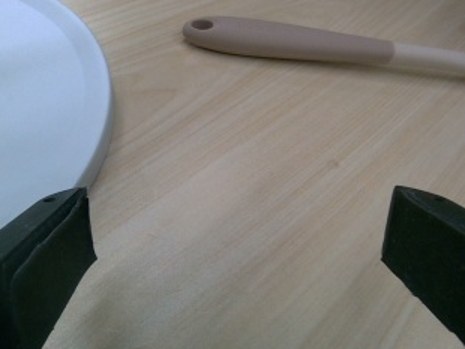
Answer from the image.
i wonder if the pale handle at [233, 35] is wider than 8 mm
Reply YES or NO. YES
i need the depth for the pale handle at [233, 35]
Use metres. 0.20 m
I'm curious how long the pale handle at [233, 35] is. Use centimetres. 13 cm
